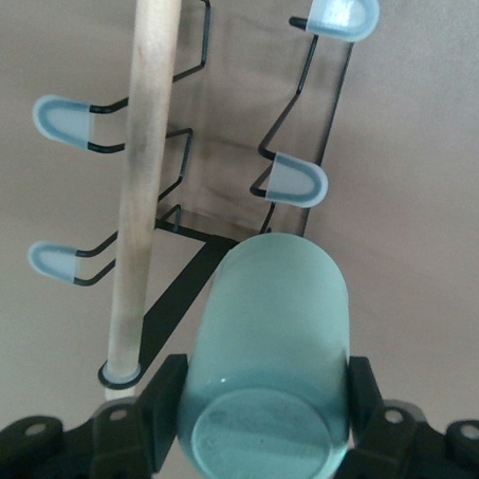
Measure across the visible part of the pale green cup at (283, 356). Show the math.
True span ≈ 5.5 cm
Opposite edges: (192, 356), (348, 356)
Span in pixels = 348 - 192 = 156 px
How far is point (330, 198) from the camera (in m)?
0.328
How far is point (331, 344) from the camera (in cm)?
14.6
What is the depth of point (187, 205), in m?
0.346
